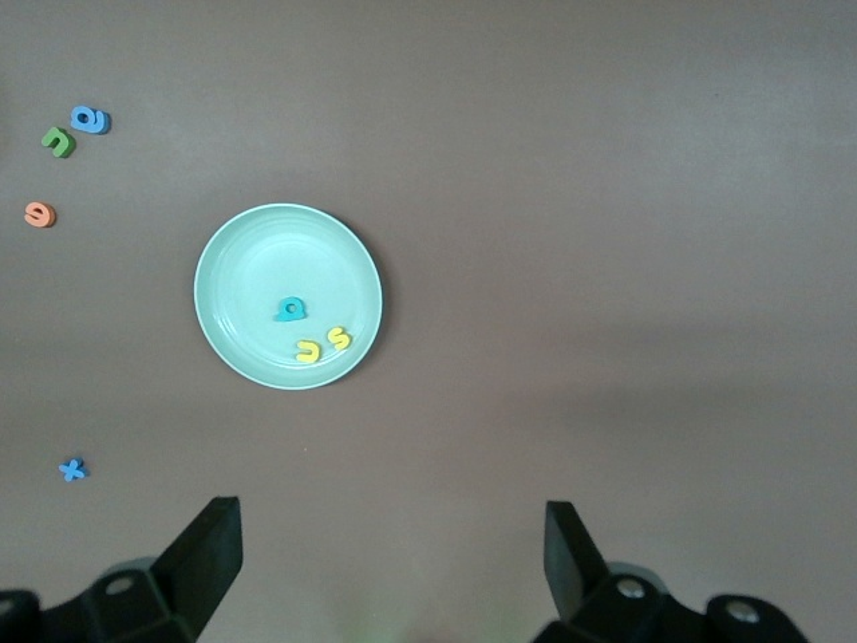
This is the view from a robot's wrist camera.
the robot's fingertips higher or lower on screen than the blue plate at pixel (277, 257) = lower
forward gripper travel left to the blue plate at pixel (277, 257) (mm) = 404
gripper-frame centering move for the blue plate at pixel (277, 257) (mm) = 150 left / 84 up
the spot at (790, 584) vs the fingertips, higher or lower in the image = lower
